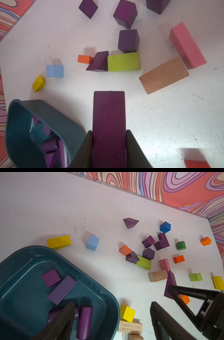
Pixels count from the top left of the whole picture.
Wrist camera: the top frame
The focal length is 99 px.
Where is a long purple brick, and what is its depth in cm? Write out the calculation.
Location: (109, 113)
Endpoints: (92, 129), (126, 129)
Size in pixels = 126 - 92 = 34 px
Real size ≈ 3.1 cm
Depth = focal length · real size / size in pixels = 99 · 3.1 / 34 = 9.0 cm
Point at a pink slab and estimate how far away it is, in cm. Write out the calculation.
Location: (187, 44)
Endpoints: (174, 26), (198, 66)
Size in pixels = √((198 - 174)² + (66 - 26)²) = 47 px
Real size ≈ 6.1 cm
Depth = focal length · real size / size in pixels = 99 · 6.1 / 47 = 12.8 cm
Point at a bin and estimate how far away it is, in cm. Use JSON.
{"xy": [51, 111], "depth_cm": 25.8}
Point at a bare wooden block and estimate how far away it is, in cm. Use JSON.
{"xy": [163, 75], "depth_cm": 14.8}
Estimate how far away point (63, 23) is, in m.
0.28
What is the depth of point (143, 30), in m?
0.19
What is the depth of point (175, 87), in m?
0.17
